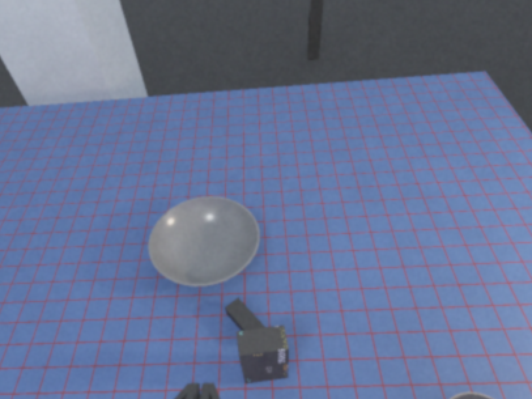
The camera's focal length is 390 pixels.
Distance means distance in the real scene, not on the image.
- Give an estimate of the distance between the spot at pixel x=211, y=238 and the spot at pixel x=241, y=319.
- 156 millimeters
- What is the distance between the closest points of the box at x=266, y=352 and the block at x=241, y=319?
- 17 millimeters
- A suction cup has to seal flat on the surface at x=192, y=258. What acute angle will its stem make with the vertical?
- 0 deg
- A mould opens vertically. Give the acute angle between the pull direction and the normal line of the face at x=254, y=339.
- 0 deg
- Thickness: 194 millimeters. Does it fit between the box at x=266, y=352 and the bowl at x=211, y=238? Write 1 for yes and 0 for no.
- 0
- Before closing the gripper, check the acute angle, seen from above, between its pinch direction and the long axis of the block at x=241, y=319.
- 52 deg
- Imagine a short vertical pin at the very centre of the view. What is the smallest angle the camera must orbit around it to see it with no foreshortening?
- 47 deg
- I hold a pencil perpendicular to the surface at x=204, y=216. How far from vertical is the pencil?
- 41 deg
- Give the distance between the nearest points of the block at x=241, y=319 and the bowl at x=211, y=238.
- 28 millimeters
